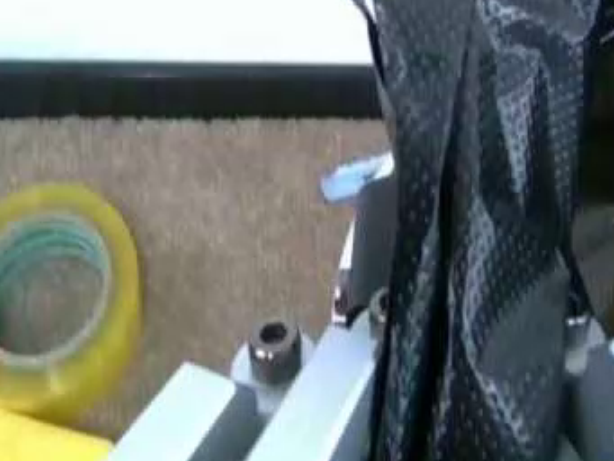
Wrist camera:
* **pixel <15, 96> distance to camera (cm):** 50.2
* **est. distance the yellow tape roll at <36, 299> to pixel <189, 72> (cm):** 17.3
* **pixel <198, 233> depth (from camera) (cm):** 50.7
